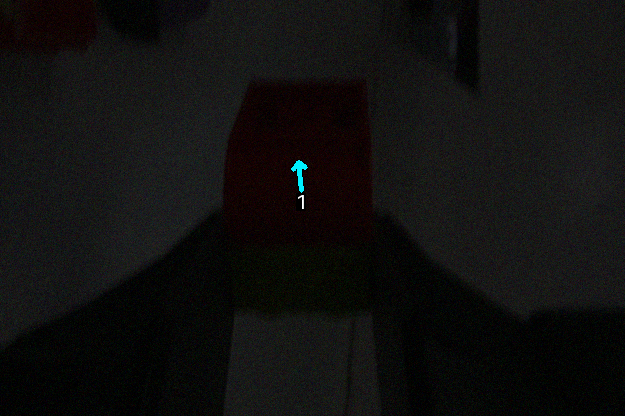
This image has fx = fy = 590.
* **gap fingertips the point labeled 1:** 2.8cm.
